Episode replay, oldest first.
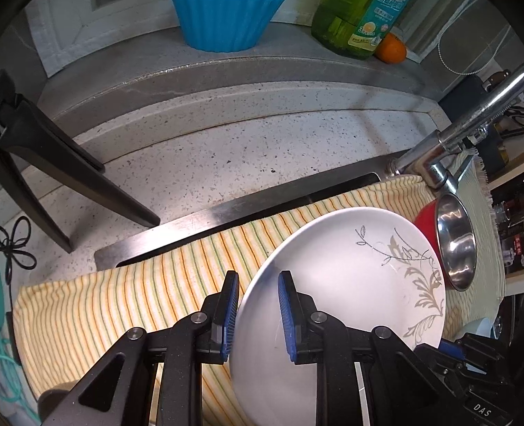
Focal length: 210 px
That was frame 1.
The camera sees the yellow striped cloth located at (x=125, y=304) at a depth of 12.6 cm.
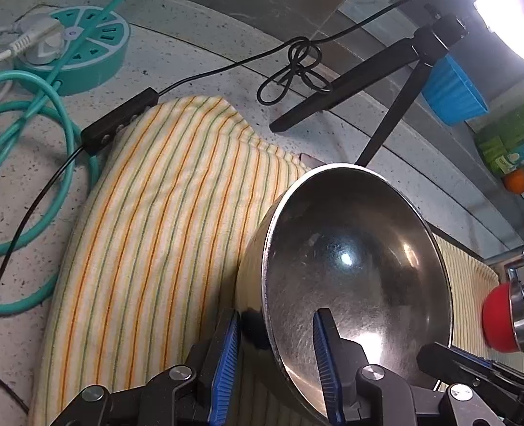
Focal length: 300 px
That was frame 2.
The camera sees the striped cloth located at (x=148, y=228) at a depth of 15.8 cm.
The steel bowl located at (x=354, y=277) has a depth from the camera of 17.0 cm.
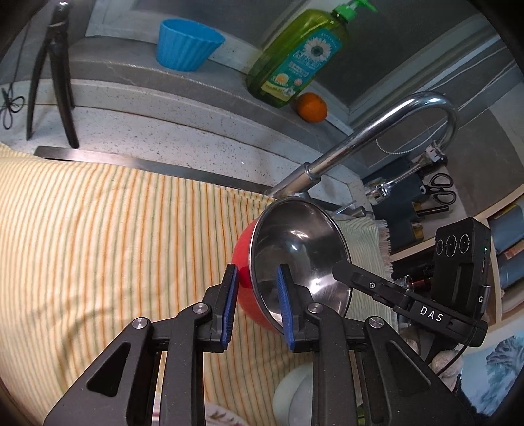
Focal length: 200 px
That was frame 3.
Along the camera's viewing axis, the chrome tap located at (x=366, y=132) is 19.6 cm out.
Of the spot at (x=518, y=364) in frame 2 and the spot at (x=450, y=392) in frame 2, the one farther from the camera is the spot at (x=518, y=364) in frame 2.
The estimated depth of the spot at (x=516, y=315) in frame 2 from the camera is 29.8 cm.
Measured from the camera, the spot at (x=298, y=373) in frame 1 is 11.5 cm away.
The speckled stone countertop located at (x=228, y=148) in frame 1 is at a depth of 21.9 cm.
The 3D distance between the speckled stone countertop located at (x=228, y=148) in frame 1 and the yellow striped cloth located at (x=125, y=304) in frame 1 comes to 18.1 cm.
